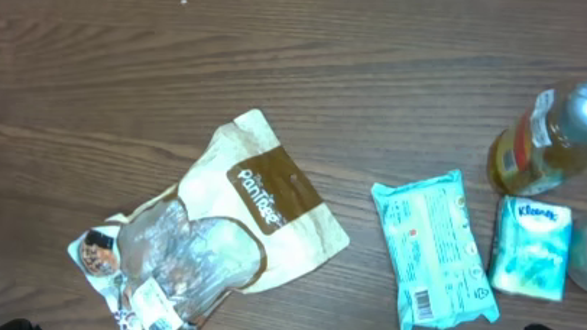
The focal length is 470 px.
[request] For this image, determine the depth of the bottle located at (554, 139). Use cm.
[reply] The bottle located at (554, 139) has a depth from the camera of 28.0 centimeters.
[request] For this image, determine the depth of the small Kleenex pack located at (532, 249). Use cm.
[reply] The small Kleenex pack located at (532, 249) has a depth from the camera of 36.8 centimeters.
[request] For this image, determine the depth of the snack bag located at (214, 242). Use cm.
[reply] The snack bag located at (214, 242) has a depth from the camera of 41.4 centimeters.
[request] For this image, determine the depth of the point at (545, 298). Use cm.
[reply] The point at (545, 298) has a depth from the camera of 36.1 centimeters.
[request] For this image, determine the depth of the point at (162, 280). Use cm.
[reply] The point at (162, 280) has a depth from the camera of 41.5 centimeters.
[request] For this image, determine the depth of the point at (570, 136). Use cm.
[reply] The point at (570, 136) has a depth from the camera of 26.9 centimeters.
